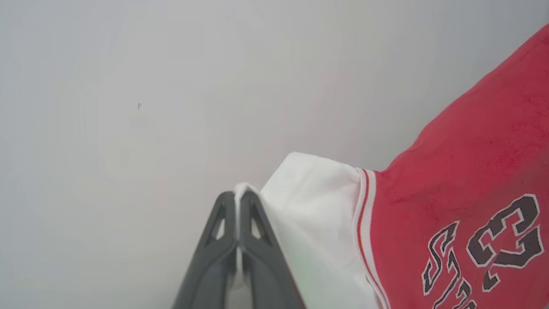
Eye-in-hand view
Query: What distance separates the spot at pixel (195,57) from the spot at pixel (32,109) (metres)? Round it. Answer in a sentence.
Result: A string stretched from the spot at pixel (195,57) to the spot at pixel (32,109) would measure 0.23 m.
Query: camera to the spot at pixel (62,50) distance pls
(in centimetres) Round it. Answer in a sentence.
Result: From where the picture was taken, the spot at pixel (62,50) is about 33 cm away.
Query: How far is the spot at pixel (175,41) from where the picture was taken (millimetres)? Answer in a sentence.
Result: The spot at pixel (175,41) sits 361 mm from the camera.
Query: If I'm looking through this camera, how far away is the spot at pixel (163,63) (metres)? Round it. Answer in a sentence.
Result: The estimated depth of the spot at pixel (163,63) from the camera is 0.37 m.
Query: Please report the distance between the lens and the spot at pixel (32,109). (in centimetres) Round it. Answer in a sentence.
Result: The distance between the lens and the spot at pixel (32,109) is 36 cm.
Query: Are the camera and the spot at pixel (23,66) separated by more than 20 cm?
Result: yes
